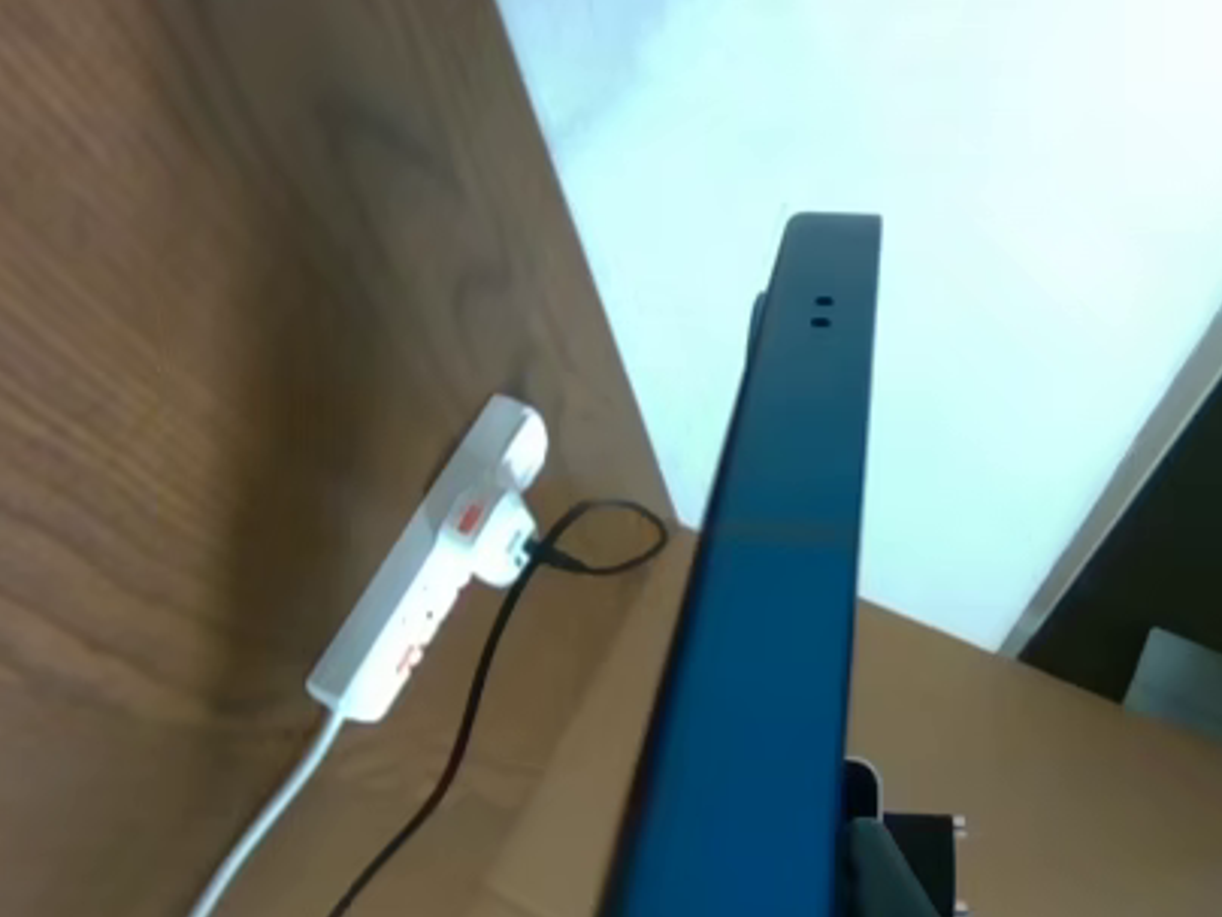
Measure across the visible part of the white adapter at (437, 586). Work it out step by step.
Real size ≈ 20.5 cm
Edges: (353, 717), (544, 423)
Apparent size = sqrt((544 - 353)^2 + (717 - 423)^2) = 351 px
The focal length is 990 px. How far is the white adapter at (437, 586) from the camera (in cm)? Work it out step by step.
Depth = focal length * real size / apparent size = 990 * 20.5 / 351 = 57.8 cm
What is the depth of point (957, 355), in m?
0.586
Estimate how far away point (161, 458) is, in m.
0.382
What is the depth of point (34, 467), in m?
0.332
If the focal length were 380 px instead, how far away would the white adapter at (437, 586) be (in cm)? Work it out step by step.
Depth = focal length * real size / apparent size = 380 * 20.5 / 351 = 22.2 cm
